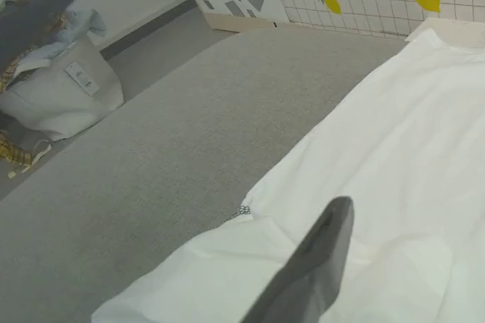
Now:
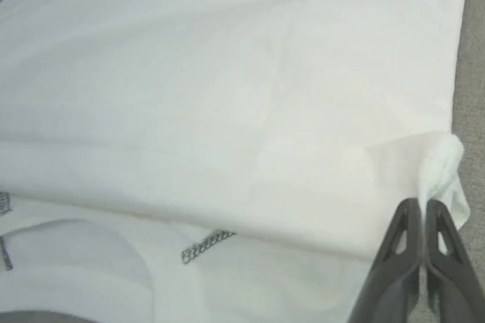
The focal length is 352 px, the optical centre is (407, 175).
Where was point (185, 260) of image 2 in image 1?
out of view
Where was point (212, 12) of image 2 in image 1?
out of view
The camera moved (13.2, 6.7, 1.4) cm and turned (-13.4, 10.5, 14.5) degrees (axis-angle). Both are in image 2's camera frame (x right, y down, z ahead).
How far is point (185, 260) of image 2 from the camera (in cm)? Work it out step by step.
Same point in image 1: out of view, so can't triangulate
Estimated depth ≈ 15.8 cm
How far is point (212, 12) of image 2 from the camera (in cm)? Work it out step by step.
Same point in image 1: out of view, so can't triangulate
Estimated depth ≈ 19.6 cm
